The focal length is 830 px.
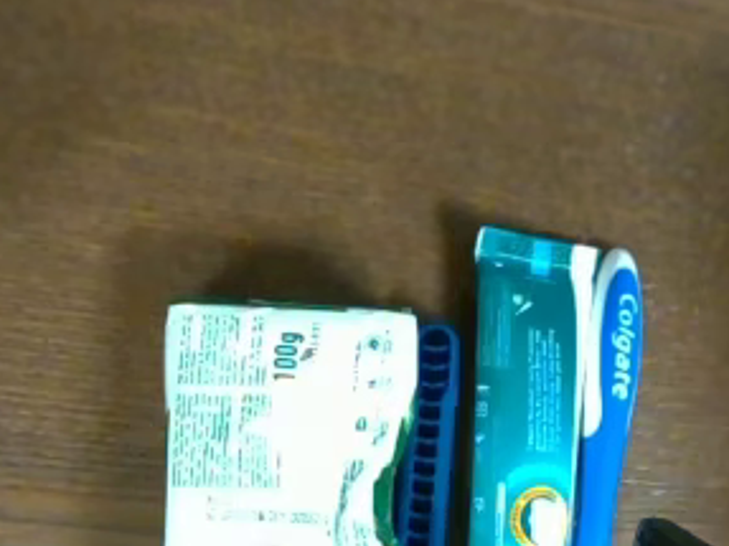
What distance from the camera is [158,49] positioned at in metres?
0.215

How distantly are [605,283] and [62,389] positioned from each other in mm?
140

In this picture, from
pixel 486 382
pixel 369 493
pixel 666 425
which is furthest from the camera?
pixel 666 425

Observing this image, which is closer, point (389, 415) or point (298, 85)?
point (389, 415)

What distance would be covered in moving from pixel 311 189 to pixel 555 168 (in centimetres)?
6.7

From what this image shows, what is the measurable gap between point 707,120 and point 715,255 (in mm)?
38

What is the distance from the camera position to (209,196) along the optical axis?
0.211 meters

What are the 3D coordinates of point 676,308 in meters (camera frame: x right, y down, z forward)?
(0.083, 0.010, 0.228)

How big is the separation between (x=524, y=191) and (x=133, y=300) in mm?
107

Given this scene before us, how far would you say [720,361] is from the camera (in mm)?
228

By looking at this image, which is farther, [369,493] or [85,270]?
[85,270]

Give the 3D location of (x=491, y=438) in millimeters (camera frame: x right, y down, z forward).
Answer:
(30, 39, 199)

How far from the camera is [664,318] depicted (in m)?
0.227

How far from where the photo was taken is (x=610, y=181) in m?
0.231

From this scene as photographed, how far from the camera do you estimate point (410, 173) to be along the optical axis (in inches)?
8.72

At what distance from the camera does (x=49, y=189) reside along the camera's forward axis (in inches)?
8.06

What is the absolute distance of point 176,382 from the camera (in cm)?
17.8

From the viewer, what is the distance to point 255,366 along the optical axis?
0.177 metres

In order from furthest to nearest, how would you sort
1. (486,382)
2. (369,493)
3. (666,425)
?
1. (666,425)
2. (486,382)
3. (369,493)

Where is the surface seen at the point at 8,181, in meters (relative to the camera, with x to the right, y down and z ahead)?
(-0.091, -0.023, 0.203)

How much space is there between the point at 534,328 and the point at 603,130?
63 mm

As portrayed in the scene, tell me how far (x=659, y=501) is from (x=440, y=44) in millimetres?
134
